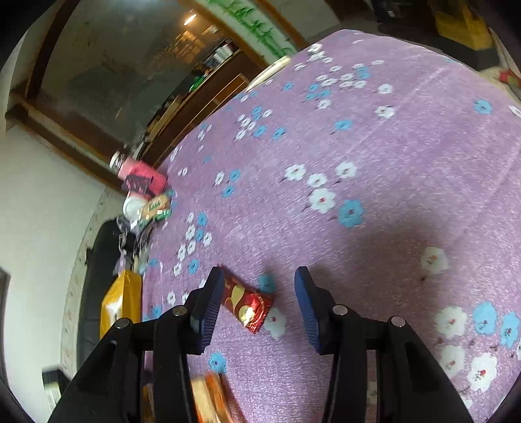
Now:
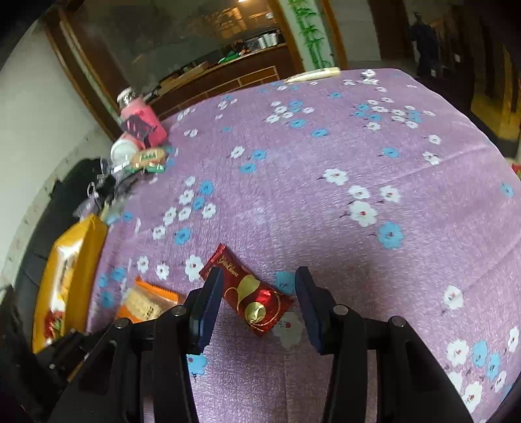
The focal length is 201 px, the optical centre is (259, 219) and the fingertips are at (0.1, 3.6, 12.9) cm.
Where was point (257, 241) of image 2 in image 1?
[243, 254]
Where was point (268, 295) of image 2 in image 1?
[252, 298]
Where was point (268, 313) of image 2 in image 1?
[255, 312]
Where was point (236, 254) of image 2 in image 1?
[231, 270]
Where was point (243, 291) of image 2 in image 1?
[236, 298]
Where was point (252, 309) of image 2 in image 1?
[243, 312]
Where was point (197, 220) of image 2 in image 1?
[201, 249]
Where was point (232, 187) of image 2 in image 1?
[219, 212]
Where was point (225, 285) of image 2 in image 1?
[224, 295]
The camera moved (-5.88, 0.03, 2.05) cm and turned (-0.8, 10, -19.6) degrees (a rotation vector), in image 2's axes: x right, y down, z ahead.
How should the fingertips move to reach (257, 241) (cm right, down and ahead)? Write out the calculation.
Same point in image 1: (243, 254)
Lens distortion: small
With the camera's turn undone = (243, 254) rotated by (0.8, -10, 19.6) degrees = (197, 239)
Disparity in x = 197 - 257 = -60 px
Pixels from centre = 197 - 259 = -62 px
Depth = (focal length * move right - pixels from centre * move ahead) / disparity = (201 * (-5.88) - (-62) * 2.05) / (-60) = (-1181.88 - (-127.1)) / (-60) = -1054.78 / (-60) = 17.6 cm
Right of the camera = (x - centre x) * depth / focal length = (257 - 259) * 17.6 / 201 = -0.2 cm
Down from the camera = (y - centre y) * depth / focal length = (241 - 219) * 17.6 / 201 = 1.9 cm
From the fingertips = (right, down, depth) - fingertips = (-0.2, 1.9, 17.6) - (0.1, 3.6, 12.9) = (-0.3, -1.7, 4.7) cm
Between the fingers? no
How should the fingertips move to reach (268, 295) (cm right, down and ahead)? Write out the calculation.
Same point in image 1: (252, 298)
Lens distortion: small
With the camera's turn undone = (252, 298) rotated by (0.8, -10, 19.6) degrees = (190, 284)
Disparity in x = 190 - 268 = -78 px
Pixels from centre = 190 - 259 = -69 px
Depth = (focal length * move right - pixels from centre * move ahead) / disparity = (201 * (-5.88) - (-69) * 2.05) / (-78) = (-1181.88 - (-141.45)) / (-78) = -1040.43 / (-78) = 13.3 cm
Right of the camera: about 0.6 cm
Down from the camera: about 5.4 cm
From the fingertips = (right, down, depth) - fingertips = (0.6, 5.4, 13.3) - (0.1, 3.6, 12.9) = (0.5, 1.8, 0.4) cm
Between the fingers? maybe
